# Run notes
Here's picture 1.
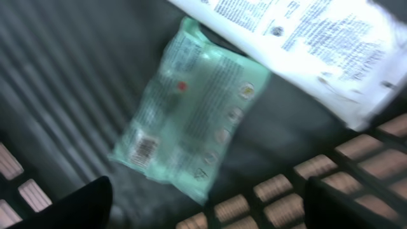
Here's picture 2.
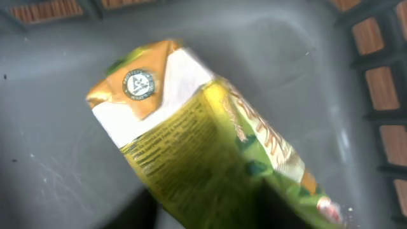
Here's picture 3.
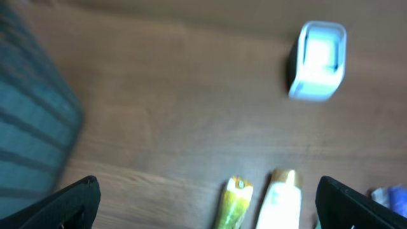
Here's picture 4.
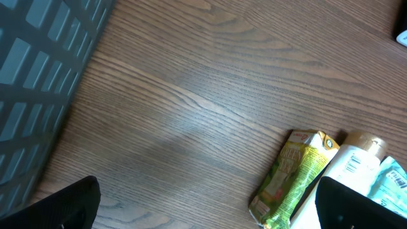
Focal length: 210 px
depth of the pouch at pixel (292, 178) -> Approx. 24.4 cm.
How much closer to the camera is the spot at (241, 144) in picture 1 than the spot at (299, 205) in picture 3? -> 14.2 cm.
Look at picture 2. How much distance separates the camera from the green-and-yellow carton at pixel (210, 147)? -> Approx. 7.2 cm.
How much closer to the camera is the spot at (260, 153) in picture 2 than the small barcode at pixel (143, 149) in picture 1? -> 10.0 cm.
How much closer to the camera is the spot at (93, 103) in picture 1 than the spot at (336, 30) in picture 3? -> 25.2 cm.
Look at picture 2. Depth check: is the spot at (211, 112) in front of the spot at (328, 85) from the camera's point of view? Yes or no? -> Yes.
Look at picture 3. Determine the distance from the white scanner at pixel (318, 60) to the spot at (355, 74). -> Approx. 15.9 cm.
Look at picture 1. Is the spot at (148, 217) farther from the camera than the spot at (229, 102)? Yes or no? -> Yes.
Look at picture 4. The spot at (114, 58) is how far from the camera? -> Approx. 25.7 cm.
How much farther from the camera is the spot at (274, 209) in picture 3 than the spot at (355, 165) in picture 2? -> 17.4 cm.
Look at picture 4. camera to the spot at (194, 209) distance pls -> Approx. 27.1 cm.
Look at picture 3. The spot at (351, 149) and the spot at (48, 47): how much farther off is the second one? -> Approx. 7.5 cm.
